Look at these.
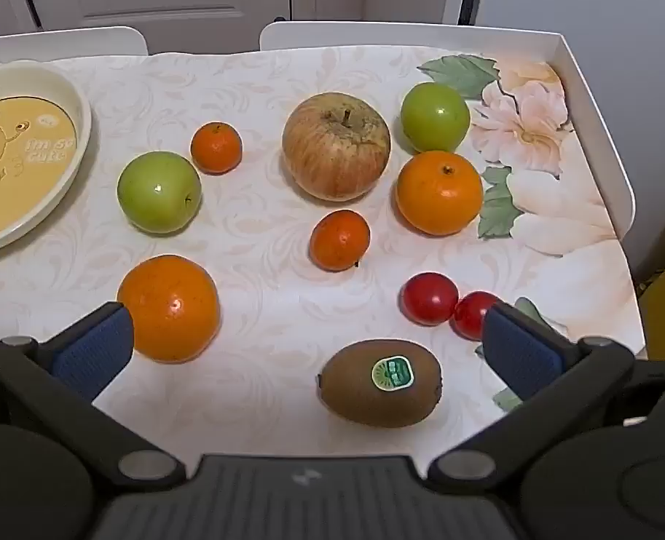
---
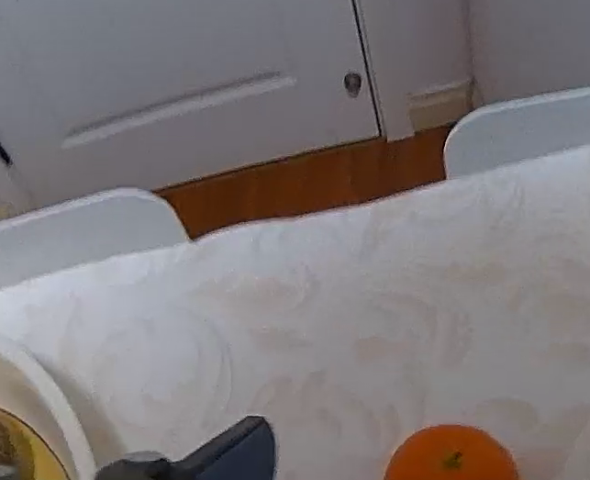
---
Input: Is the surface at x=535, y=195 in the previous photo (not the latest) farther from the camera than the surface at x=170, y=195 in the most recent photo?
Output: No
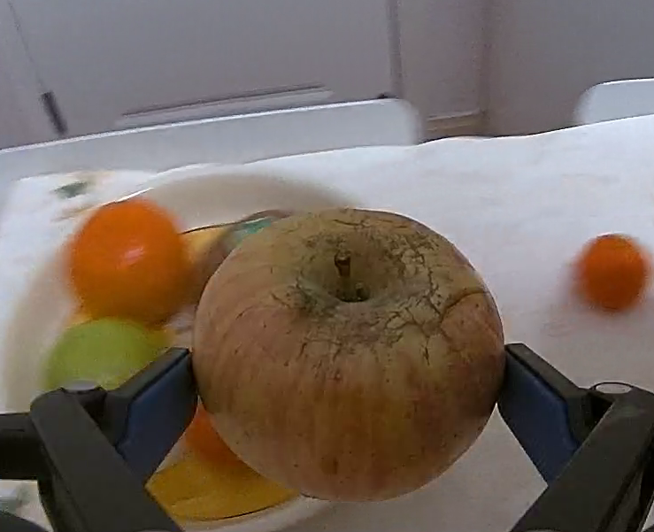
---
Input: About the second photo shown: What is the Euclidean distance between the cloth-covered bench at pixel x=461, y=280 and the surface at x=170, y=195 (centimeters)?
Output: 125.8
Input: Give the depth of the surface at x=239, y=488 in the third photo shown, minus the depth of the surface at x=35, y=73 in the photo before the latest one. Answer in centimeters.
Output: -94.1
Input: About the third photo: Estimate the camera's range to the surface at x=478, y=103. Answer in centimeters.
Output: 141.6
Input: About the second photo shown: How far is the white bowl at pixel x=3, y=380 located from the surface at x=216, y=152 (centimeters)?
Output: 117.9
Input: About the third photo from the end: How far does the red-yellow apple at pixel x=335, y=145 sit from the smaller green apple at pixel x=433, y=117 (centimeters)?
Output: 8.5
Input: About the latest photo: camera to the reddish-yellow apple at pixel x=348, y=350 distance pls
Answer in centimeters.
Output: 12.3
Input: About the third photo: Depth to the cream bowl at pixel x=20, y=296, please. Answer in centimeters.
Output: 30.1
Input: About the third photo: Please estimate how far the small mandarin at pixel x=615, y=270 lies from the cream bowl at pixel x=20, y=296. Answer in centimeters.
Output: 28.4
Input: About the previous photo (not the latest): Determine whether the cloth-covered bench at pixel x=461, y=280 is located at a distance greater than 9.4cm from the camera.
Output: Yes
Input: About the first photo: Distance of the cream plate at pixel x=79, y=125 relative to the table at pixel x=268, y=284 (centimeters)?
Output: 20.0
